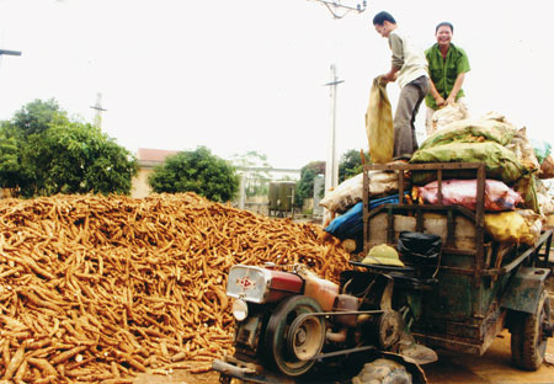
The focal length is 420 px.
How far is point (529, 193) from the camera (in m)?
4.031
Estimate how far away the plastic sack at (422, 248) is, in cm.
342.6
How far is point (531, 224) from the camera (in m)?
3.971
